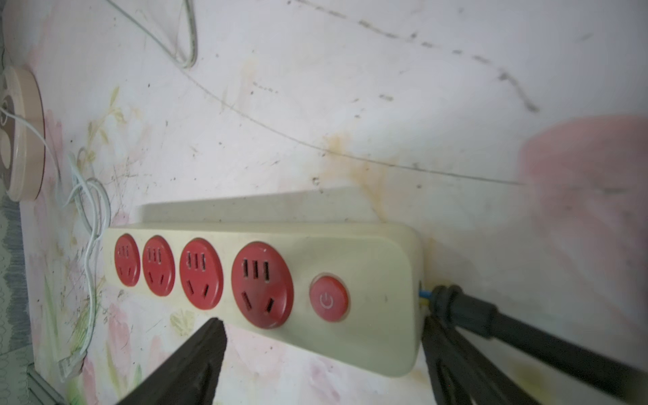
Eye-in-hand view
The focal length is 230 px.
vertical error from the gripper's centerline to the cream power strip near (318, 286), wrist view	2 centimeters up.
